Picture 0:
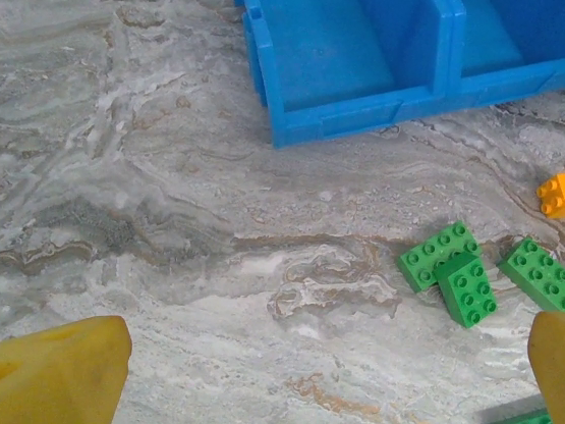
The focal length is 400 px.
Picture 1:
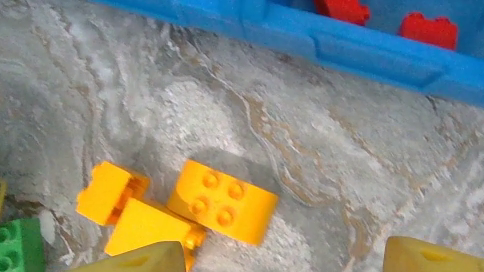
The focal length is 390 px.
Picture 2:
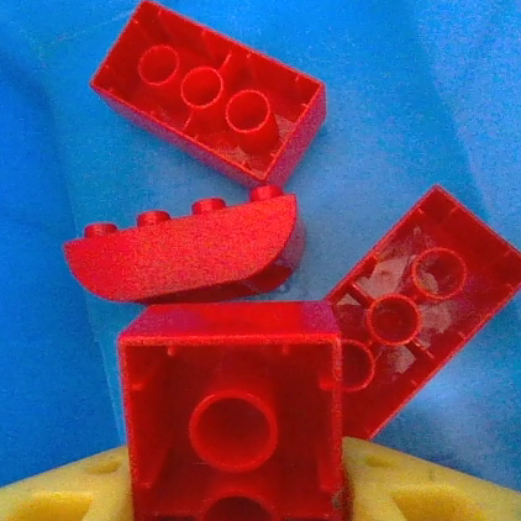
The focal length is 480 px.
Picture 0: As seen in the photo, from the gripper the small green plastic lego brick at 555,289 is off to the right.
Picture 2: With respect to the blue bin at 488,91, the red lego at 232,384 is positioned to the left in the frame.
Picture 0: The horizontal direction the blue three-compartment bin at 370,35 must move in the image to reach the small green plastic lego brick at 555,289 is right.
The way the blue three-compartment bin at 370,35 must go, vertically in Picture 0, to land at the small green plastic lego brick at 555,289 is down.
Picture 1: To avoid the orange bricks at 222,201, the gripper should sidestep right.
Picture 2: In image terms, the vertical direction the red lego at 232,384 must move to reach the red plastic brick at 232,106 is up.
